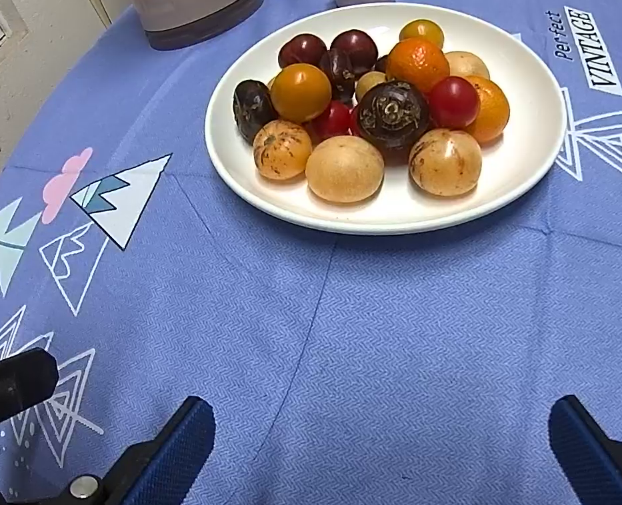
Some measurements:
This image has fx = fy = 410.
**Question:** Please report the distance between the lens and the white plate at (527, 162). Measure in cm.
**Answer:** The z-distance from the camera to the white plate at (527, 162) is 22.7 centimetres.

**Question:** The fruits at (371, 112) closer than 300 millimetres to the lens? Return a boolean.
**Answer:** True

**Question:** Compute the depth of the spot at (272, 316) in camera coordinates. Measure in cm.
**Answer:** The spot at (272, 316) sits 23.5 centimetres from the camera.

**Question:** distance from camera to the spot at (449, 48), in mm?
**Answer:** The distance from the camera to the spot at (449, 48) is 314 millimetres.

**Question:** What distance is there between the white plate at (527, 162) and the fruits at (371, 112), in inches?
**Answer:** The distance from the white plate at (527, 162) to the fruits at (371, 112) is 4.0 inches.

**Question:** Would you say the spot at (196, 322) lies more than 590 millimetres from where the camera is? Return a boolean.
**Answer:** False

